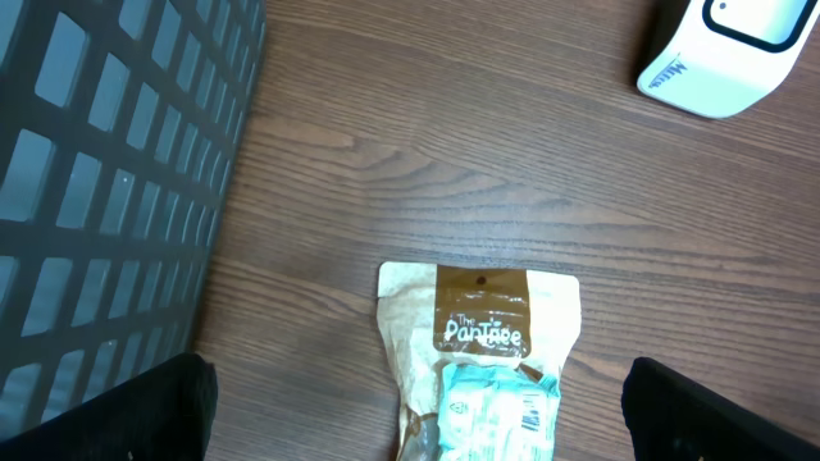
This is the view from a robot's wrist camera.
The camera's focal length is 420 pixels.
Q: Give the barcode's location relative to the fingertip point as (x, y, z) in cm; axes follow the camera with x right, y up, z backward.
A: [7.9, -8.9, -17.3]
Q: how far away is the snack pouch from the gripper's fingertips in x, y and z? use cm and camera axes x right, y up, z backward, measuring from the fingertips.
A: [5.0, -3.3, -20.1]
